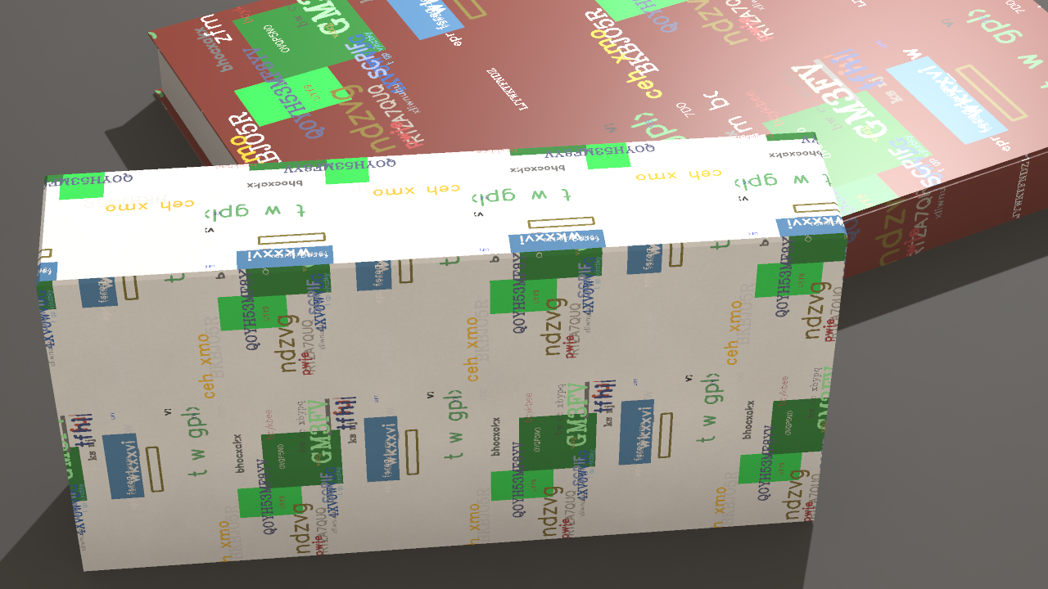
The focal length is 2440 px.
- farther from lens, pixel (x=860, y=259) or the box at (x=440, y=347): pixel (x=860, y=259)
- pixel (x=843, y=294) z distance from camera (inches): 25.8
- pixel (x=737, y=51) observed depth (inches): 27.6
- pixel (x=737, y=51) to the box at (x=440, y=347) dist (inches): 7.7
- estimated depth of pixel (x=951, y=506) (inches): 23.5
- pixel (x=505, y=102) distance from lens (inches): 26.9
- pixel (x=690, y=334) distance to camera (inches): 21.5
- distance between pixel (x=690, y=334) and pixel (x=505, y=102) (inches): 6.1
